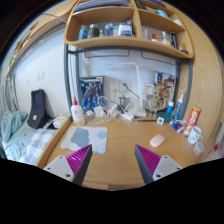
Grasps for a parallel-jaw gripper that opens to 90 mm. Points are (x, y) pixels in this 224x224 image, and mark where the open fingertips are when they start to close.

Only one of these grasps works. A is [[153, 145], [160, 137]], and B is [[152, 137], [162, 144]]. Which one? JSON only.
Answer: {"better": "B", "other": "too_narrow"}

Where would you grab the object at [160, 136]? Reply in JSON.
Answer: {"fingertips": [[152, 137], [162, 145]]}

